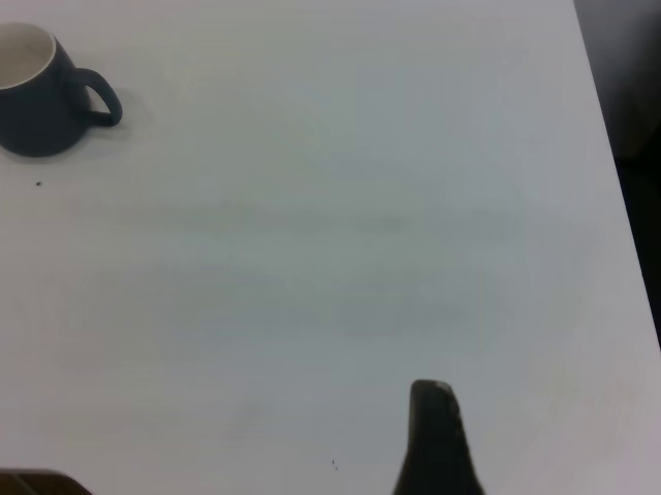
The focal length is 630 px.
Looking through the camera, the spot at pixel (233, 135) is about 57 centimetres away.
The spot at pixel (239, 237) lies at roughly 53 centimetres from the camera.
Seen from the camera, the spot at pixel (150, 143) lies at a depth of 57 centimetres.
The image puts the spot at pixel (623, 129) at a depth of 96 centimetres.
